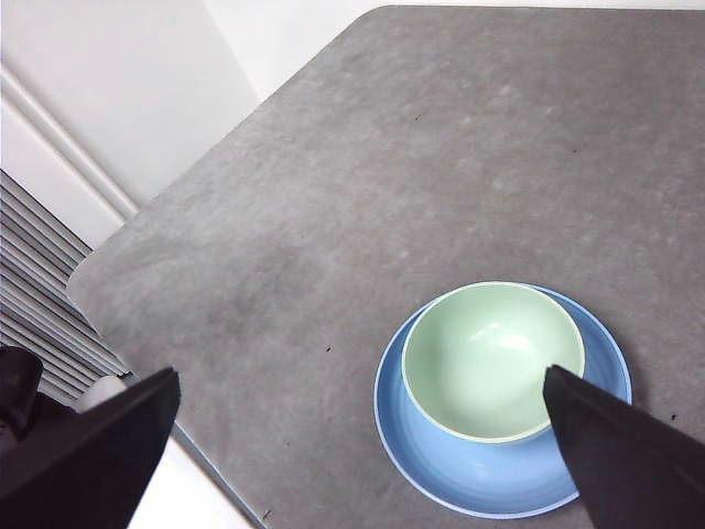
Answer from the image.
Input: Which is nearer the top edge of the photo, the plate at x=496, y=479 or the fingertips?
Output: the fingertips
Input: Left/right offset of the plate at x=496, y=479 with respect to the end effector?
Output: right 10.1 centimetres
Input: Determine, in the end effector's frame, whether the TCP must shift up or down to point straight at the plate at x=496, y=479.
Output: down
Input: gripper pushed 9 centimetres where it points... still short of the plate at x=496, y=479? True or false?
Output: true
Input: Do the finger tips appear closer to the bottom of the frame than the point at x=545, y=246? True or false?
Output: true
